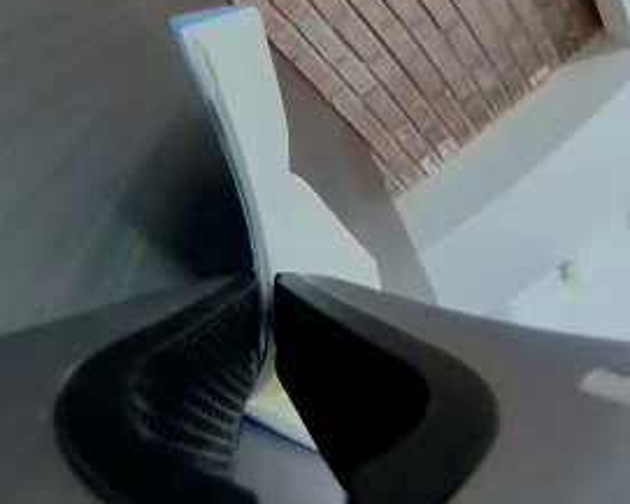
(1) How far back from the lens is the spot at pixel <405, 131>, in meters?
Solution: Somewhere near 0.768m.
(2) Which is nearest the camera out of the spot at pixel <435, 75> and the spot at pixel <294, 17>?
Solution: The spot at pixel <294, 17> is closer to the camera.
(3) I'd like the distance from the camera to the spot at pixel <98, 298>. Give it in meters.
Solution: 0.114m or so.
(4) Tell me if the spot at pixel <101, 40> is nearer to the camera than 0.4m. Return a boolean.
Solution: true
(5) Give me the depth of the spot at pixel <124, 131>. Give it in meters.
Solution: Roughly 0.158m.
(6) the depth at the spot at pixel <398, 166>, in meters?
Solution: The spot at pixel <398, 166> sits about 0.837m away.
